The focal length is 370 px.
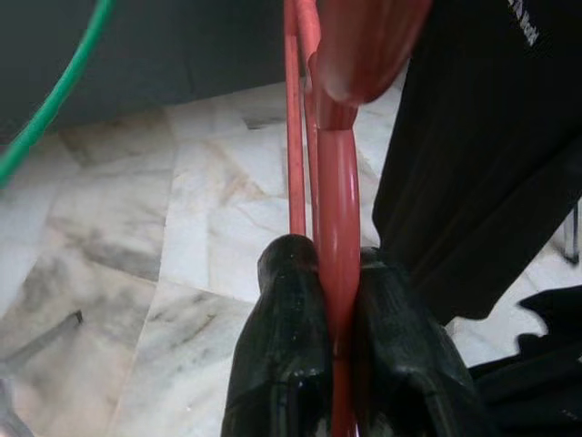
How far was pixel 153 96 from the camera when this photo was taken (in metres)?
0.83

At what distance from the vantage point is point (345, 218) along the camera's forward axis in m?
0.07

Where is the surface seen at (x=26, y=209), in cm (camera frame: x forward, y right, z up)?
(93.4, -68.2, 2.7)

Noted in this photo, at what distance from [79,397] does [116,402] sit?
73mm

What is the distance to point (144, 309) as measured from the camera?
0.80 metres

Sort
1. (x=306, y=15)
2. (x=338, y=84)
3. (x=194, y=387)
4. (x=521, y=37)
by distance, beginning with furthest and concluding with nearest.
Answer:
1. (x=194, y=387)
2. (x=521, y=37)
3. (x=306, y=15)
4. (x=338, y=84)

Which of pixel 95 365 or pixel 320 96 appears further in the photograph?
pixel 95 365

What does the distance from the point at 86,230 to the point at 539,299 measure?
3.057ft

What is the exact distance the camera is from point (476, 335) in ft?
2.55

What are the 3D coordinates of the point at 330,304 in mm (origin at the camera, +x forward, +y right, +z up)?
(71, 7, -16)

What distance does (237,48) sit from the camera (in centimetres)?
82.9

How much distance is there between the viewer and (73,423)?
26.34 inches

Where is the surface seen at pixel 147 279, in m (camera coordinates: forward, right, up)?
(0.833, -0.332, -0.135)

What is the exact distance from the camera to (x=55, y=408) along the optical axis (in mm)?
683

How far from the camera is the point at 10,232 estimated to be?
2.931 feet

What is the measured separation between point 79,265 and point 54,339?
0.17m

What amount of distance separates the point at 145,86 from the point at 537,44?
0.75 metres

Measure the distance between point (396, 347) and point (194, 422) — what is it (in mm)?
733

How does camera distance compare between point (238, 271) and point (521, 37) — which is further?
point (238, 271)

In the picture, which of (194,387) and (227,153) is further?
(227,153)

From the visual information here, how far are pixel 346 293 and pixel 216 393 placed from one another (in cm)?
72.2

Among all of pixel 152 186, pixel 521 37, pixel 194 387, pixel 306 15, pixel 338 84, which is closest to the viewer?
pixel 338 84

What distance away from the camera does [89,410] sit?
683 millimetres
